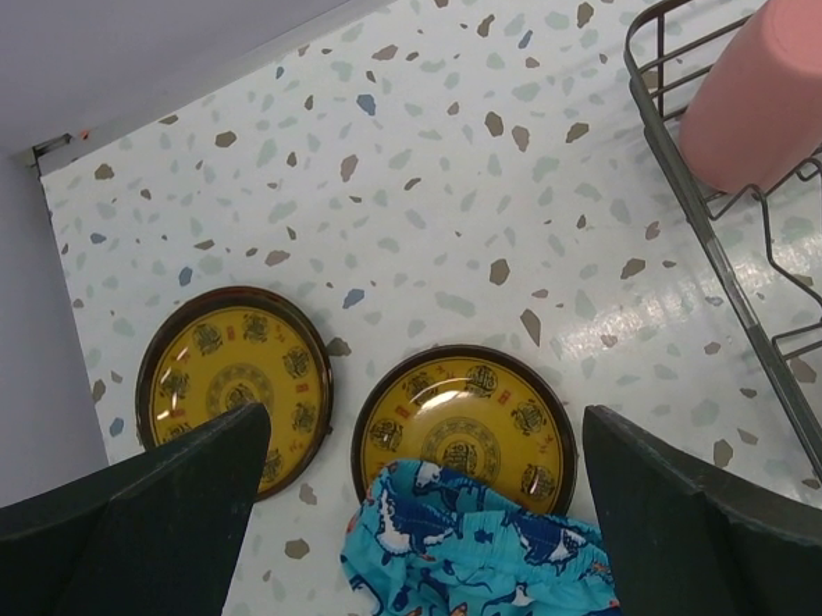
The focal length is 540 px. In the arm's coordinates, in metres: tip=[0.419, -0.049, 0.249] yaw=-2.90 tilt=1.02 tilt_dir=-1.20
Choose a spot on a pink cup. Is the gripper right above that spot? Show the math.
Pink cup: at (799, 63)
Spot straight below the gripper: (509, 414)
Offset right in the picture: about 0.148 m
Offset up in the picture: about 0.157 m
Picture right, in the arm's axes = (cos(yaw), sin(yaw)) = (cos(-2.90), sin(-2.90)) = (-0.971, -0.239)
Picture up, in the arm's axes = (-sin(yaw), cos(yaw)) = (0.239, -0.971)
Move = offset right * picture right + offset up * picture up = 0.148 * (-0.971, -0.239) + 0.157 * (0.239, -0.971) = (-0.106, -0.188) m
Goal = tip + move = (0.419, -0.049) + (-0.106, -0.188) = (0.313, -0.237) m
Distance to move = sqrt((-0.106)^2 + (-0.188)^2) = 0.216 m
Lined up (within 0.02 m)? 0.216 >= 0.02, so no
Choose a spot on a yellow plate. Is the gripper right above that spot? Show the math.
Yellow plate: at (237, 345)
Spot straight below the gripper: (509, 414)
Offset right in the picture: about -0.201 m
Offset up in the picture: about 0.052 m
Picture right, in the arm's axes = (cos(yaw), sin(yaw)) = (cos(-2.90), sin(-2.90)) = (-0.971, -0.239)
Picture up, in the arm's axes = (-sin(yaw), cos(yaw)) = (0.239, -0.971)
Move = offset right * picture right + offset up * picture up = -0.201 * (-0.971, -0.239) + 0.052 * (0.239, -0.971) = (0.208, -0.002) m
Goal = tip + move = (0.419, -0.049) + (0.208, -0.002) = (0.627, -0.051) m
Distance to move = sqrt(0.208^2 + (-0.002)^2) = 0.208 m
Lined up (within 0.02 m)? 0.208 >= 0.02, so no
